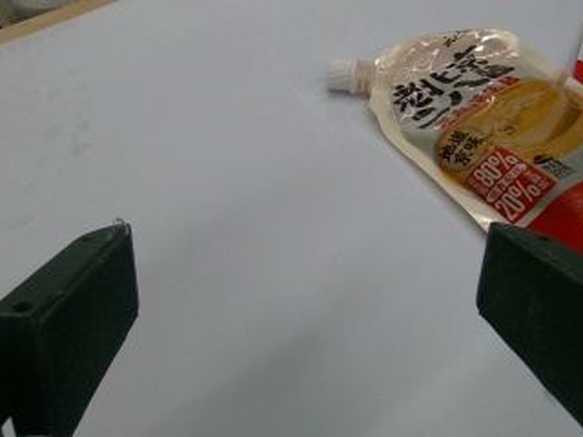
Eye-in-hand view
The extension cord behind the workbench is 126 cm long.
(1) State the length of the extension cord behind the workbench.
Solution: 126 cm
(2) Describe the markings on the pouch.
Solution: It has large black Chinese characters, a picture of yellowish-brown sauce, and red boxes printed with 80% and 20% in white.
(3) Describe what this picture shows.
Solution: Two dark gripper fingers are spread over a pale, smooth surface, with a shiny spouted food pouch lying at the upper right.
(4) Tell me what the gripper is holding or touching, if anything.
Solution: Nothing; it's open and empty.
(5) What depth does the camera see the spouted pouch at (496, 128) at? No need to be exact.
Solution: 192 mm
